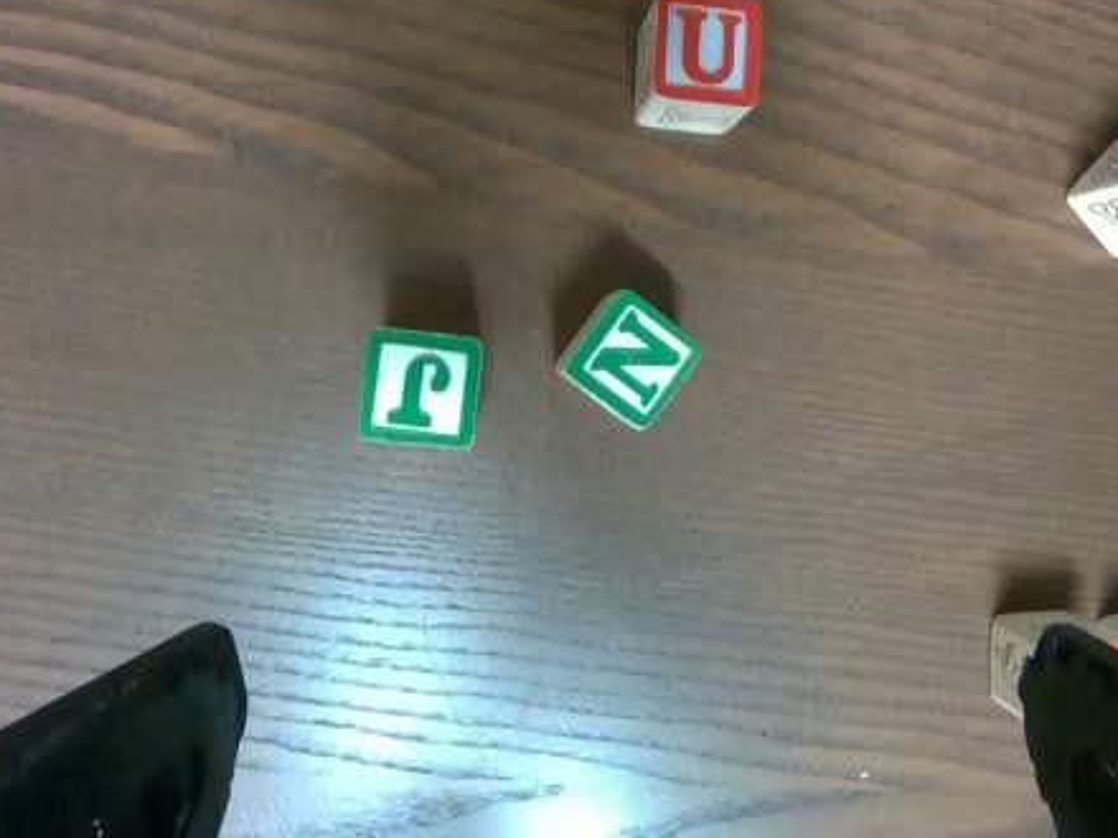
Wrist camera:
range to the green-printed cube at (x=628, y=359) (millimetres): 229
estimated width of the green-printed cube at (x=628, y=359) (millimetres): 30
